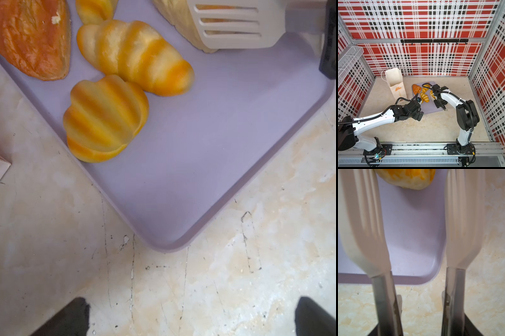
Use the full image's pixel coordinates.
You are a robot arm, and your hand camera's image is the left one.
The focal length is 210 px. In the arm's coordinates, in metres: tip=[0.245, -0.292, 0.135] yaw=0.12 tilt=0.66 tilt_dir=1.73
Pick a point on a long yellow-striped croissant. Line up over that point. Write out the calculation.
Long yellow-striped croissant: at (136, 55)
Spot straight below the gripper: (192, 268)
Offset right in the image ≈ -0.055 m
Offset up in the image ≈ 0.195 m
Image right, in the arm's axes = (cos(yaw), sin(yaw)) = (cos(0.12), sin(0.12)) = (0.993, 0.120)
Image up, in the arm's axes = (-sin(yaw), cos(yaw)) = (-0.120, 0.993)
Move = offset right × image right + offset up × image up = -0.055 × (0.993, 0.120) + 0.195 × (-0.120, 0.993) = (-0.078, 0.187) m
Goal = tip + move = (0.245, -0.292) + (-0.078, 0.187) = (0.167, -0.105) m
Distance to move = √((-0.078)² + 0.187²) = 0.203 m
Lined up before moving (within 0.02 m)? 0.203 ≥ 0.02, so no
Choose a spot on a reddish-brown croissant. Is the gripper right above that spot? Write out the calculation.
Reddish-brown croissant: at (27, 36)
Spot straight below the gripper: (192, 268)
Offset right in the image ≈ -0.168 m
Offset up in the image ≈ 0.218 m
Image right, in the arm's axes = (cos(yaw), sin(yaw)) = (cos(0.12), sin(0.12)) = (0.993, 0.120)
Image up, in the arm's axes = (-sin(yaw), cos(yaw)) = (-0.120, 0.993)
Move = offset right × image right + offset up × image up = -0.168 × (0.993, 0.120) + 0.218 × (-0.120, 0.993) = (-0.193, 0.196) m
Goal = tip + move = (0.245, -0.292) + (-0.193, 0.196) = (0.052, -0.096) m
Distance to move = √((-0.193)² + 0.196²) = 0.275 m
Lined up (within 0.02 m)? 0.275 ≥ 0.02, so no
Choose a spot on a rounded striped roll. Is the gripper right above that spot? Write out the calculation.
Rounded striped roll: at (106, 118)
Spot straight below the gripper: (192, 268)
Offset right in the image ≈ -0.076 m
Offset up in the image ≈ 0.127 m
Image right, in the arm's axes = (cos(yaw), sin(yaw)) = (cos(0.12), sin(0.12)) = (0.993, 0.120)
Image up, in the arm's axes = (-sin(yaw), cos(yaw)) = (-0.120, 0.993)
Move = offset right × image right + offset up × image up = -0.076 × (0.993, 0.120) + 0.127 × (-0.120, 0.993) = (-0.091, 0.117) m
Goal = tip + move = (0.245, -0.292) + (-0.091, 0.117) = (0.154, -0.175) m
Distance to move = √((-0.091)² + 0.117²) = 0.148 m
Lined up (within 0.02 m)? 0.148 ≥ 0.02, so no
